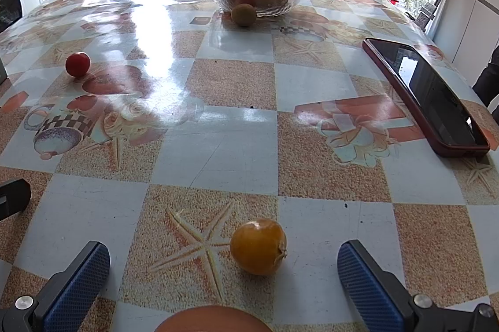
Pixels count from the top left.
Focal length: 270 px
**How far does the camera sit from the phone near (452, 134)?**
0.149 metres

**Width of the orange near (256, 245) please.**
0.022 metres

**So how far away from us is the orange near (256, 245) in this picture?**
0.098 metres

